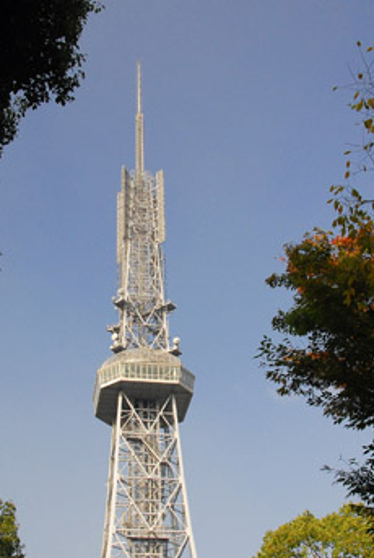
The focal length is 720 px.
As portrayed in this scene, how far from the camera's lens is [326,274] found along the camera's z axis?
6.76 metres

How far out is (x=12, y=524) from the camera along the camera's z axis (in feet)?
71.0

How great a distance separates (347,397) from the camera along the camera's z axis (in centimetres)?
724

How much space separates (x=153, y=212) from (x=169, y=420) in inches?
756

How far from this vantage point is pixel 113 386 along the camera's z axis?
2018 inches

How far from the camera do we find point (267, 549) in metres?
20.7

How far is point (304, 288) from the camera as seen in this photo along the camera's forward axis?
6.92 meters

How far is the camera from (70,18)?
8.38 m

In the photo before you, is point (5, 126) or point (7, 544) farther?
point (7, 544)

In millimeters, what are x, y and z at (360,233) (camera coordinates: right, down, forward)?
(1495, -390, 6283)

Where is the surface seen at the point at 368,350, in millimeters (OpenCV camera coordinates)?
(1705, 675, 6804)

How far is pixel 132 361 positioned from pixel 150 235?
1468 centimetres

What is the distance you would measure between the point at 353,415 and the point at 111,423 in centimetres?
4895

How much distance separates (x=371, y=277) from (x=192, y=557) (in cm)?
4242

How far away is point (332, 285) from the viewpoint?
679 centimetres

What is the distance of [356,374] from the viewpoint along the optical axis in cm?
700

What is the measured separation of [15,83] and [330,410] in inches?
205

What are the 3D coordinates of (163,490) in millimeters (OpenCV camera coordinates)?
(-1614, 14509, 49204)

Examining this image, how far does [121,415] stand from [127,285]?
1180cm
